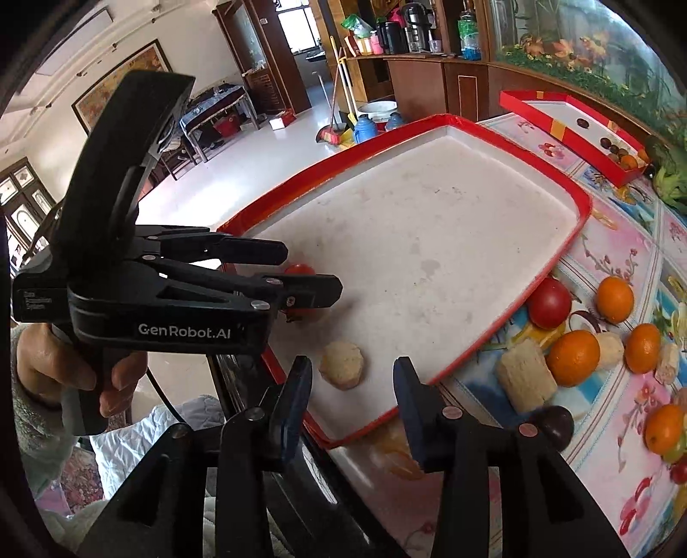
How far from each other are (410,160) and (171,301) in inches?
10.36

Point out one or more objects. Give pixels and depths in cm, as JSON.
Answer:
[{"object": "dark plum", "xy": [556, 423], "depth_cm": 9.2}, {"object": "beige block", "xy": [526, 381], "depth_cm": 10.9}, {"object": "orange", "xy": [573, 359], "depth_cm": 10.1}]

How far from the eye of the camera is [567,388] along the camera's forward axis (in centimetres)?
11.7

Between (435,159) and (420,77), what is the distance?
1372mm

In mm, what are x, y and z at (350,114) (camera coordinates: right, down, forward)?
(-3, -1459, 1768)

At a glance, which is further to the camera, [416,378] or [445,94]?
[445,94]

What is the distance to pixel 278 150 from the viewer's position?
2.246 m

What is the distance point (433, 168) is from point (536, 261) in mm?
140

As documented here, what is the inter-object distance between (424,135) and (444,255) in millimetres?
177

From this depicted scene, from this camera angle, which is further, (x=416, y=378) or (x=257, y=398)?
(x=257, y=398)

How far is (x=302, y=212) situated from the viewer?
0.780ft

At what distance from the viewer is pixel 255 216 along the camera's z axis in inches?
8.89

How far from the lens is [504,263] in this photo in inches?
6.76

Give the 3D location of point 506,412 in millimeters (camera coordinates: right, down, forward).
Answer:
(90, 67, 123)

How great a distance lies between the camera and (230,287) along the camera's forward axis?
99 mm

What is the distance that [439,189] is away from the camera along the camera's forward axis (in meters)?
0.221

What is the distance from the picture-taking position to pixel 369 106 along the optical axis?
156.9 cm

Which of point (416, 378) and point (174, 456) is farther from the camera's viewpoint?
point (416, 378)
